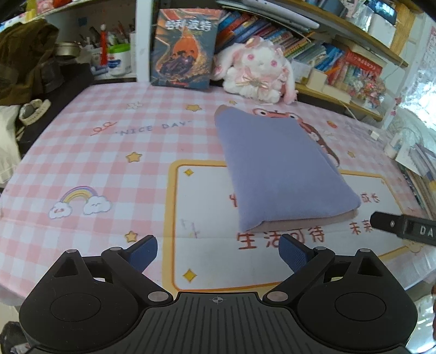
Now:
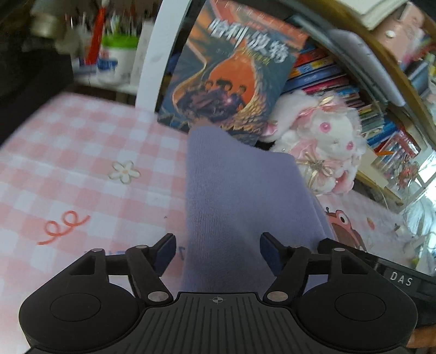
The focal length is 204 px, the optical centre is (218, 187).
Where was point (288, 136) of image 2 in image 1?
[231, 71]
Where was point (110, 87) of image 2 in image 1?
[119, 77]
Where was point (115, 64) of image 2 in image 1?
[119, 62]
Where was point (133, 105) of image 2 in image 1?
[135, 81]
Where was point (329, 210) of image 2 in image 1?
[278, 111]
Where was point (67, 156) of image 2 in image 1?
[102, 106]
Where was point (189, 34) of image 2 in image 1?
[155, 33]
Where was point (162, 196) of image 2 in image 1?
[154, 110]
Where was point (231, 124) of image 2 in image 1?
[191, 72]
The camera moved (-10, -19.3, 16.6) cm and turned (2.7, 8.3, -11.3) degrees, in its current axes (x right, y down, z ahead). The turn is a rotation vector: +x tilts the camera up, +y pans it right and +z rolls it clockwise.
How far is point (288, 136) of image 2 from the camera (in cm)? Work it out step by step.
Match in image 1: (231, 71)
Lens distortion: too large to triangulate
Estimated depth: about 33.0 cm
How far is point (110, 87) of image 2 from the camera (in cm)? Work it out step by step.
Match in image 1: (119, 77)
Lens distortion: too large to triangulate
Estimated depth: about 34.8 cm
